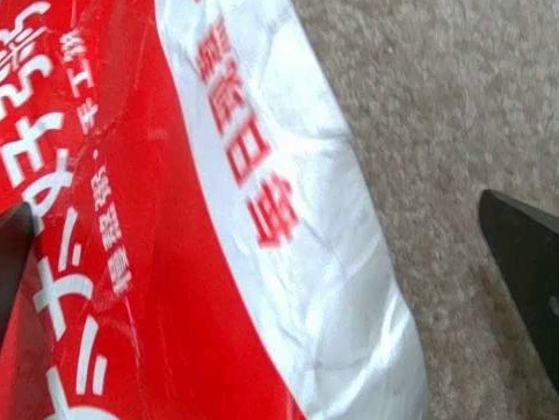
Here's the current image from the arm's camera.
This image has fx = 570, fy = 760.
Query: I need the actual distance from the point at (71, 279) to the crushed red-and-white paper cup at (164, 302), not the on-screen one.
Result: 0.9 in
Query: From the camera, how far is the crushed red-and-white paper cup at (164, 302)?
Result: 4.2 in
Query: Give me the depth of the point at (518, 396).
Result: 5.3 in
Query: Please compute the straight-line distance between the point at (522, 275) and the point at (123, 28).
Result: 3.7 in
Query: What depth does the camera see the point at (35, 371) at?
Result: 4.4 in
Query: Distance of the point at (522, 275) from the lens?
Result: 4.7 in
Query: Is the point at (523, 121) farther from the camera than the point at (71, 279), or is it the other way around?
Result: the point at (523, 121)
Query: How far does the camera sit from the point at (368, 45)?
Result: 6.5 in
